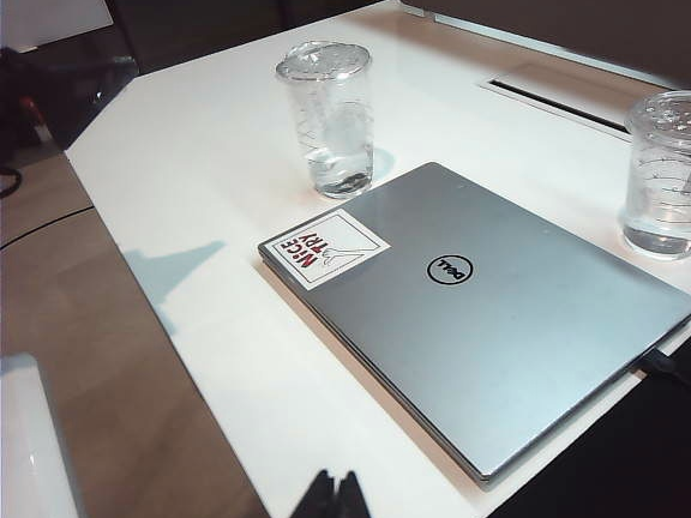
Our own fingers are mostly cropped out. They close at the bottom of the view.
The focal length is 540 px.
| lateral correction for the silver-grey laptop | Right |
| the white sticker left-right offset relative to the gripper | Left by 6.2 cm |
| distance, fingertips to the cup at (x=689, y=133) | 42.8 cm |
| jaw tips to the white sticker forward along the approach axis | 40.6 cm |
| forward reach from the fingertips to the silver-grey laptop | 29.4 cm |
